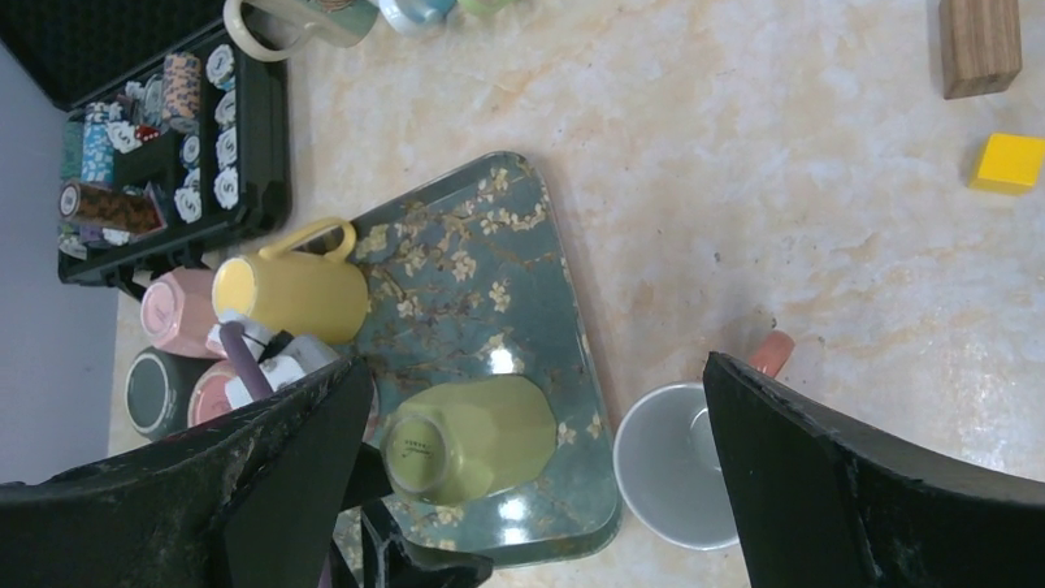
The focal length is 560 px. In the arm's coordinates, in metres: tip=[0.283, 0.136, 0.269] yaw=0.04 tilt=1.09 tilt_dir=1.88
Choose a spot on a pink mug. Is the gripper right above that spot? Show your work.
Pink mug: pixel (177, 308)
Going straight down, the gripper lands at: (712, 370)
Error right in the picture ≈ -0.399 m
Error up in the picture ≈ 0.047 m
Picture right, in the arm's axes = (cos(yaw), sin(yaw)) = (cos(0.04), sin(0.04)) = (0.999, 0.040)
Picture up, in the arm's axes = (-sin(yaw), cos(yaw)) = (-0.040, 0.999)
Move = error right * picture right + error up * picture up = -0.399 * (0.999, 0.040) + 0.047 * (-0.040, 0.999) = (-0.400, 0.031) m
Goal = tip + move = (0.283, 0.136) + (-0.400, 0.031) = (-0.117, 0.167) m
Distance to move = sqrt((-0.400)^2 + 0.031^2) = 0.401 m
Lined up (within 0.02 m)? 0.401 >= 0.02, so no
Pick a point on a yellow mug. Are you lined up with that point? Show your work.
Yellow mug: pixel (296, 292)
Going straight down, the gripper lands at: (712, 370)
Error right in the picture ≈ -0.307 m
Error up in the picture ≈ 0.060 m
Picture right, in the arm's axes = (cos(yaw), sin(yaw)) = (cos(0.04), sin(0.04)) = (0.999, 0.040)
Picture up, in the arm's axes = (-sin(yaw), cos(yaw)) = (-0.040, 0.999)
Move = error right * picture right + error up * picture up = -0.307 * (0.999, 0.040) + 0.060 * (-0.040, 0.999) = (-0.309, 0.048) m
Goal = tip + move = (0.283, 0.136) + (-0.309, 0.048) = (-0.026, 0.184) m
Distance to move = sqrt((-0.309)^2 + 0.048^2) = 0.313 m
Lined up (within 0.02 m)? 0.313 >= 0.02, so no
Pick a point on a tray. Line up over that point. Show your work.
Tray: pixel (456, 255)
Going straight down, the gripper lands at: (712, 370)
Error right in the picture ≈ -0.203 m
Error up in the picture ≈ 0.094 m
Picture right, in the arm's axes = (cos(yaw), sin(yaw)) = (cos(0.04), sin(0.04)) = (0.999, 0.040)
Picture up, in the arm's axes = (-sin(yaw), cos(yaw)) = (-0.040, 0.999)
Move = error right * picture right + error up * picture up = -0.203 * (0.999, 0.040) + 0.094 * (-0.040, 0.999) = (-0.207, 0.086) m
Goal = tip + move = (0.283, 0.136) + (-0.207, 0.086) = (0.076, 0.222) m
Distance to move = sqrt((-0.207)^2 + 0.086^2) = 0.224 m
Lined up before the move (within 0.02 m)? 0.224 >= 0.02, so no
